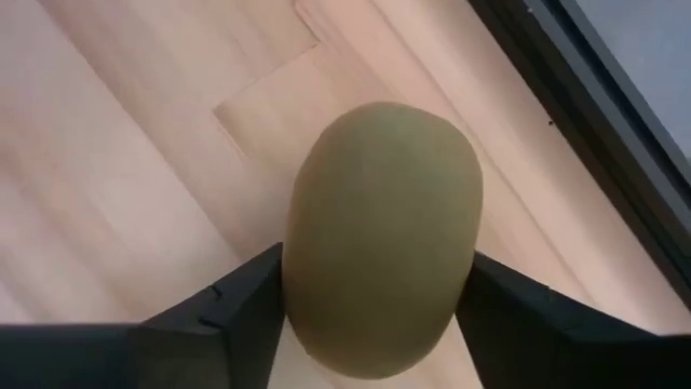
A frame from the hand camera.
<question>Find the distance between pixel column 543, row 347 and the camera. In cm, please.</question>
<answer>6.4 cm</answer>
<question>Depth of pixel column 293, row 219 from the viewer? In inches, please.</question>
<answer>3.3 in</answer>
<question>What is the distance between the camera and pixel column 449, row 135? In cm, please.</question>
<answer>8.4 cm</answer>
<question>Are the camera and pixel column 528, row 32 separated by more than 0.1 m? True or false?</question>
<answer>True</answer>
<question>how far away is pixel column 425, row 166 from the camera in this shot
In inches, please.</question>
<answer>3.0 in</answer>
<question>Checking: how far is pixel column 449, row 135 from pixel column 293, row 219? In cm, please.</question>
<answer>4.3 cm</answer>
